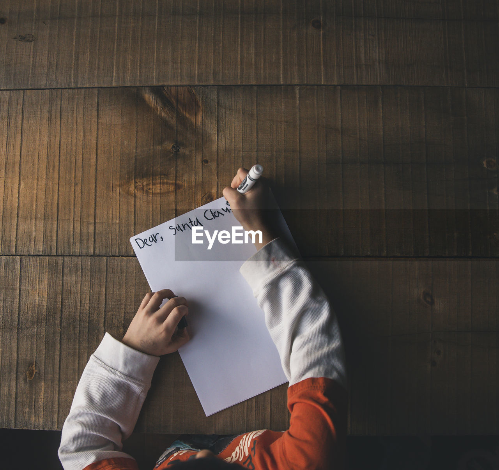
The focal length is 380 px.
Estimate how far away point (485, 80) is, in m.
0.574
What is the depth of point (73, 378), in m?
0.542
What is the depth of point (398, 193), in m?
0.563
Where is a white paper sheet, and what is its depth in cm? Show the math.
Pixel: (214, 306)
Opposite edges: (183, 215), (245, 399)
Size in the image = √((245 - 183)² + (399 - 215)²) = 194 px
Physical size ≈ 28.0 cm
Depth = focal length × physical size / size in the image = 380 × 28.0 / 194 = 54.8 cm
